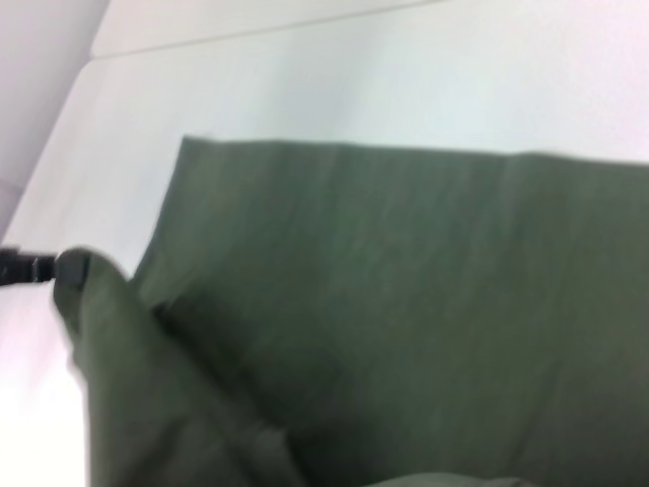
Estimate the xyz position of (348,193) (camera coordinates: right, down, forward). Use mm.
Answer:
(14, -39, 455)

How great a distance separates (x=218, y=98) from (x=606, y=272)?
434 mm

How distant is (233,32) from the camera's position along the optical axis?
66.0 centimetres

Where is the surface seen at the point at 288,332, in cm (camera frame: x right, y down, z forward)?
(-3.0, 6.2, 44.3)

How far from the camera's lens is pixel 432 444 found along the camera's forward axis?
0.347 metres

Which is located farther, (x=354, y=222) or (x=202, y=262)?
(x=202, y=262)

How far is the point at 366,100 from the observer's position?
48.5 cm

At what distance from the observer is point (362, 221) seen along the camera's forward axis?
43.7 centimetres

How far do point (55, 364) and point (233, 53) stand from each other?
0.373 meters

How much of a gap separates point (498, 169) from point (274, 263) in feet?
0.607

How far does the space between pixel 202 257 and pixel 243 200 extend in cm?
6.1

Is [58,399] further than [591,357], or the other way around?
[58,399]

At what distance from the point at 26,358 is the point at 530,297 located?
57.5 cm

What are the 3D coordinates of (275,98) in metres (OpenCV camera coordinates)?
(-0.050, -0.135, 0.564)

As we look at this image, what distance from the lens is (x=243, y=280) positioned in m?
0.489

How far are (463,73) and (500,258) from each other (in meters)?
0.148

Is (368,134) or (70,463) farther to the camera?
(70,463)

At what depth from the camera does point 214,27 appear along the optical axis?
69.0 centimetres

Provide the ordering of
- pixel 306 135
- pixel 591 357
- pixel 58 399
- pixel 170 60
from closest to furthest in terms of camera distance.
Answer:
pixel 591 357, pixel 306 135, pixel 58 399, pixel 170 60

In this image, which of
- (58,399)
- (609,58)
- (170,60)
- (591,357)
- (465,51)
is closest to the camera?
(591,357)

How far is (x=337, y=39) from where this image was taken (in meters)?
0.536

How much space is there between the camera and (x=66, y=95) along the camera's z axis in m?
0.939

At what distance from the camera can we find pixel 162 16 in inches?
30.85
